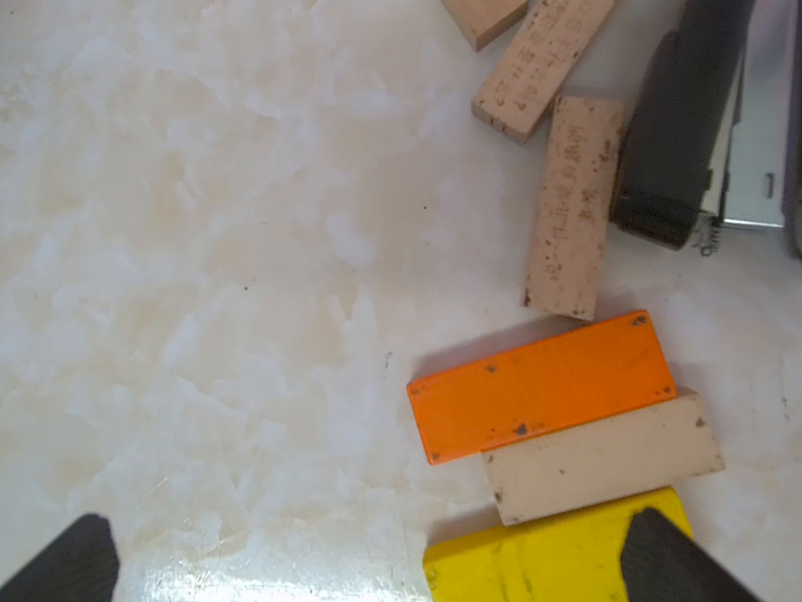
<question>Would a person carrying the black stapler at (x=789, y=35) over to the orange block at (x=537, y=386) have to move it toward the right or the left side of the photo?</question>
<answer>left</answer>
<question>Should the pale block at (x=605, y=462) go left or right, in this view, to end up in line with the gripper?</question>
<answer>left</answer>
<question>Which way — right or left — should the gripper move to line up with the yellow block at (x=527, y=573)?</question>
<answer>right</answer>
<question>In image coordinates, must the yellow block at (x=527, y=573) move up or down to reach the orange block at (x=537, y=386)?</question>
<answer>up</answer>
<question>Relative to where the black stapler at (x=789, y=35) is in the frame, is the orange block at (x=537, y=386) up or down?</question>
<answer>down</answer>
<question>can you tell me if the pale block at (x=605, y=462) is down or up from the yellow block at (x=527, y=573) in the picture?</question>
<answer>up</answer>
